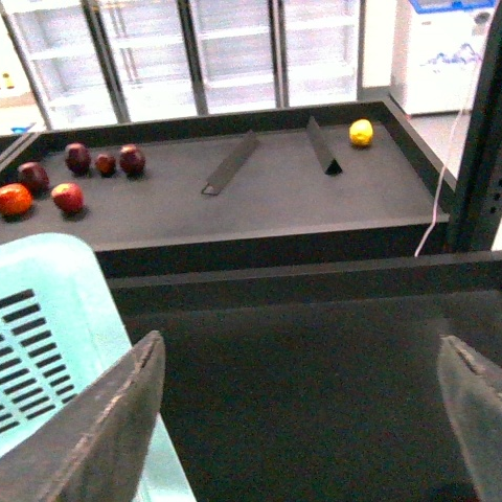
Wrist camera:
[request] Please report the distance between the fingertips and the basket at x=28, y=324. Measure in centimeters. A rough figure will do.
[reply] 26
